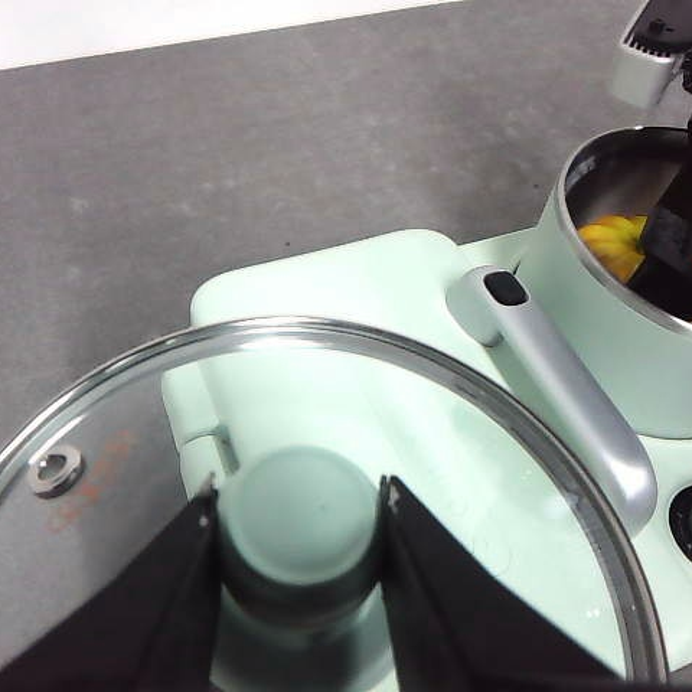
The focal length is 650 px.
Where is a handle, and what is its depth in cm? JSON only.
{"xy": [489, 303], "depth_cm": 31.6}
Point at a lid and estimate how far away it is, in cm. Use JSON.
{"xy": [329, 407], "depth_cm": 18.8}
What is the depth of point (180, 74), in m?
0.623
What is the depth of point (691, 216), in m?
0.321
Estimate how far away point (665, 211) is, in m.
0.333
